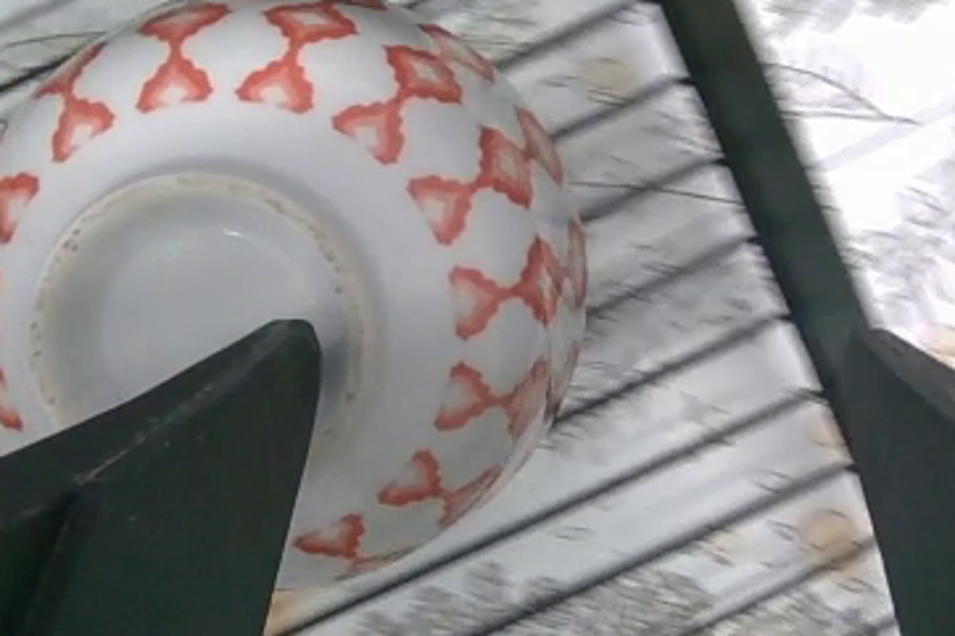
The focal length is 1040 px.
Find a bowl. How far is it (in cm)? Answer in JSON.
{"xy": [278, 149], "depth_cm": 15.3}
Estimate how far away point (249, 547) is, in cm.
12.3
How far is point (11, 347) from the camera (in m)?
0.151
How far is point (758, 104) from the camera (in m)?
0.177
